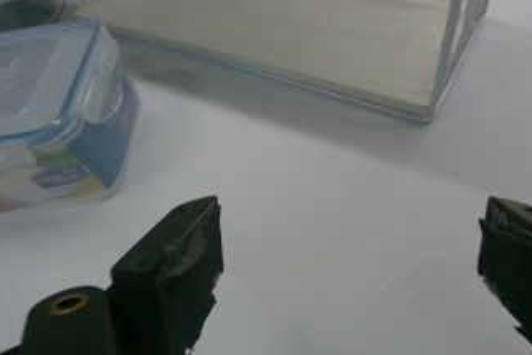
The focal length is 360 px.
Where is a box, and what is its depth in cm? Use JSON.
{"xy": [53, 96], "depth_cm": 20.8}
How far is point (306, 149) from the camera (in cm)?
26.0
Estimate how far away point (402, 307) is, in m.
0.191
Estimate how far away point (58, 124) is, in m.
0.198
